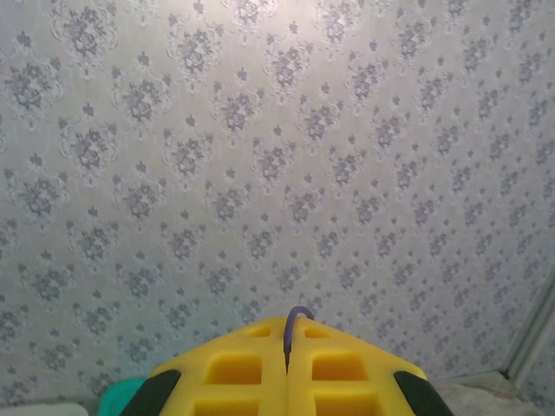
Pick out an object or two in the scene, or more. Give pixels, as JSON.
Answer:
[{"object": "thin purplish cable", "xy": [299, 310]}]

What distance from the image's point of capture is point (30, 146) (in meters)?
0.39

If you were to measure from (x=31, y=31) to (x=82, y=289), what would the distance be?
324 mm

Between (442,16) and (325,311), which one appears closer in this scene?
(442,16)

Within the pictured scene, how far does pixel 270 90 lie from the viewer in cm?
44.4

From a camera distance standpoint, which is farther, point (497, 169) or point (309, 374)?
point (497, 169)

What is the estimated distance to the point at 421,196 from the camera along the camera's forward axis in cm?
58.5

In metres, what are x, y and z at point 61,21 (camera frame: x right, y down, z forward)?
(-0.232, -0.198, 0.355)

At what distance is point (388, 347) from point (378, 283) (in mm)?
181

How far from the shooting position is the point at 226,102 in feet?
1.43

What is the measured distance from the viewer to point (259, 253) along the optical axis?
53.7cm

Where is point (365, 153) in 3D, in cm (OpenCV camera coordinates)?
(12.8, -8.4, 52.2)

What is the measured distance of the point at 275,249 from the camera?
541 mm

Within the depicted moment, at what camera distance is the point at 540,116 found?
592 mm

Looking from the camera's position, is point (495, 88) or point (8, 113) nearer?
point (8, 113)

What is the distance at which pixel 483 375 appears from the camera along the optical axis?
837mm

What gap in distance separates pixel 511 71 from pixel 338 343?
2.087ft

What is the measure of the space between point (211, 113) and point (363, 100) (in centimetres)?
21.7
